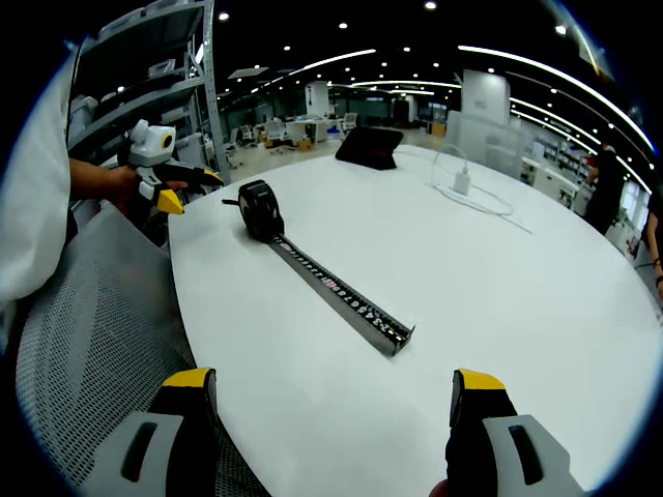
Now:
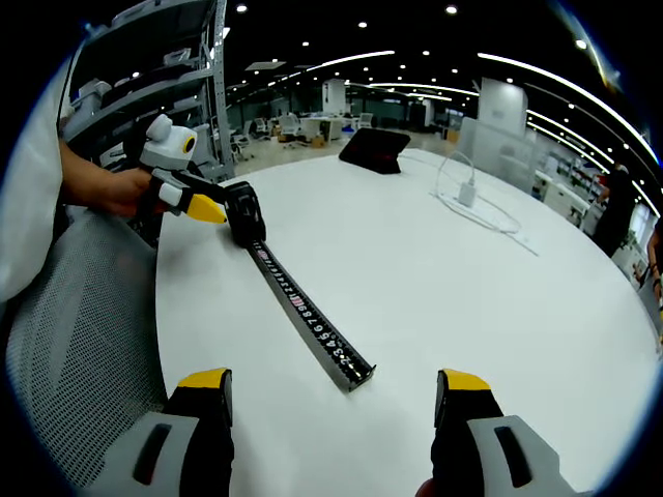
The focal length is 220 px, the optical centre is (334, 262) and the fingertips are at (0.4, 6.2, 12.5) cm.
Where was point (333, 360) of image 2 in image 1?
[373, 330]
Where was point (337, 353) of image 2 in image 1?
[376, 323]
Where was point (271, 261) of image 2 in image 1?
[295, 252]
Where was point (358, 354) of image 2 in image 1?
[396, 321]
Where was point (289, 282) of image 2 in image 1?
[317, 267]
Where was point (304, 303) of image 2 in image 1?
[336, 285]
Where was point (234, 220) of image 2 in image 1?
[252, 216]
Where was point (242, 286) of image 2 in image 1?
[270, 276]
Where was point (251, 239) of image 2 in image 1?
[270, 234]
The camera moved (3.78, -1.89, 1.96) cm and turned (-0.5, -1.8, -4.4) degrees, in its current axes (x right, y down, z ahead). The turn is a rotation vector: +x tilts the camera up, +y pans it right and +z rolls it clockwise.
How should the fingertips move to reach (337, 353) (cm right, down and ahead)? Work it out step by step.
In image 1: (376, 323)
Lens distortion: small
Without the rotation = (376, 323) rotated by (0.5, 1.8, 4.4) degrees = (378, 325)
Parallax in x = 378 - 337 = 41 px
Pixels from centre = 378 - 334 = 44 px
Depth = (focal length * move right - pixels from centre * move ahead) / parallax = (220 * 3.78 - 44 * 1.96) / 41 = (831.6 - 86.24) / 41 = 745.36 / 41 = 18.2 cm
Right of the camera: about 0.2 cm
Down from the camera: about 8.0 cm
Offset = (right, down, depth) - fingertips = (0.2, 8.0, 18.2) - (0.4, 6.2, 12.5) = (-0.2, 1.8, 5.7) cm
Between the fingers? no
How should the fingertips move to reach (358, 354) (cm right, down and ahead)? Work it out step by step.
In image 1: (396, 321)
Lens distortion: small
Without the rotation = (396, 321) rotated by (0.5, 1.8, 4.4) degrees = (399, 324)
Parallax in x = 399 - 358 = 41 px
Pixels from centre = 399 - 334 = 65 px
Depth = (focal length * move right - pixels from centre * move ahead) / parallax = (220 * 3.78 - 65 * 1.96) / 41 = (831.6 - 127.4) / 41 = 704.2 / 41 = 17.2 cm
Right of the camera: about 2.0 cm
Down from the camera: about 7.7 cm
Offset = (right, down, depth) - fingertips = (2.0, 7.7, 17.2) - (0.4, 6.2, 12.5) = (1.6, 1.5, 4.7) cm
Between the fingers? no
